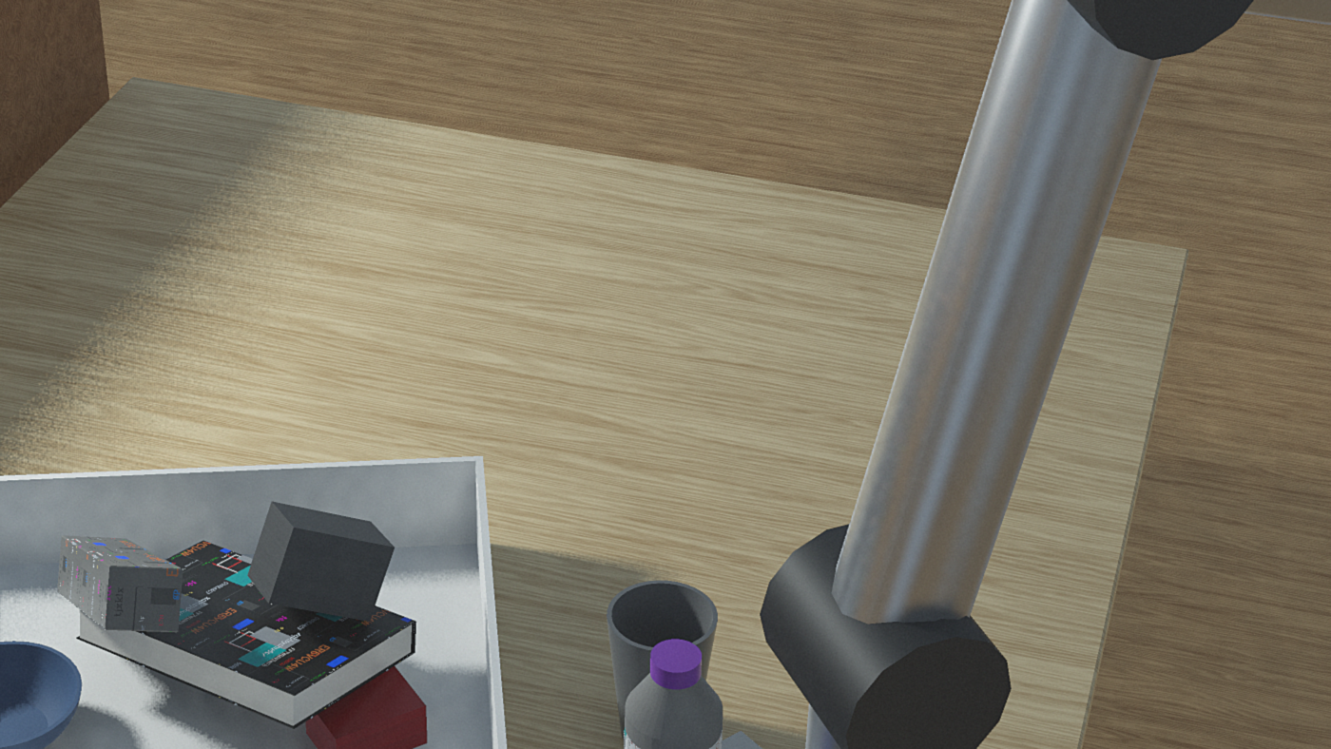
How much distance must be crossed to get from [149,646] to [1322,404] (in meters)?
1.850

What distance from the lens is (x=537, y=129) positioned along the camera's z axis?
3.564 metres

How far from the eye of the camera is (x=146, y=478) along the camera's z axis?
1706mm

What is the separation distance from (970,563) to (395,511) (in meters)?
0.535

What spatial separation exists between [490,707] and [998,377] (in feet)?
1.608

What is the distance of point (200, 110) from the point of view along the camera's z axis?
7.510 ft

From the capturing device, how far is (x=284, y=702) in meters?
1.528

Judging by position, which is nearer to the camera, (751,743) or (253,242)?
(751,743)

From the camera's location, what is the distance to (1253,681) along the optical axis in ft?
8.588

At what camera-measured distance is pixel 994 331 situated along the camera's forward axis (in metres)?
1.262

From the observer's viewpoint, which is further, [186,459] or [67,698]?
[186,459]

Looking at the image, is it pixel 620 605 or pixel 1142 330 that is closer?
pixel 620 605

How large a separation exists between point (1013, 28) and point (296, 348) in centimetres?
89.7

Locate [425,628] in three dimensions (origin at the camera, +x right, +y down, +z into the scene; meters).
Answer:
(-0.161, 0.170, 1.689)

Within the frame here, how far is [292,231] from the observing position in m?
2.118

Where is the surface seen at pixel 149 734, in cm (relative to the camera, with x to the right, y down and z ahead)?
(-32.7, 22.8, 159.6)

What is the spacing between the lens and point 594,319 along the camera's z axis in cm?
201.7
